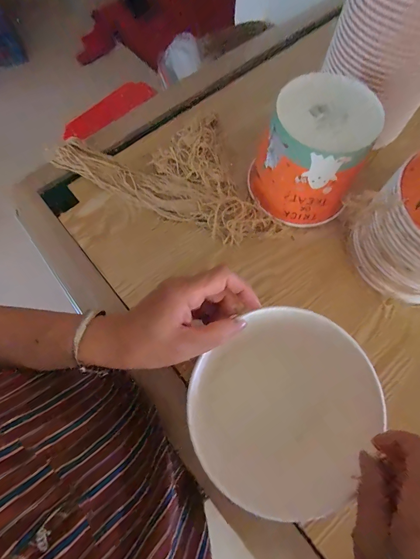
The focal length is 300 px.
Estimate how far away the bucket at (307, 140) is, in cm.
40.9
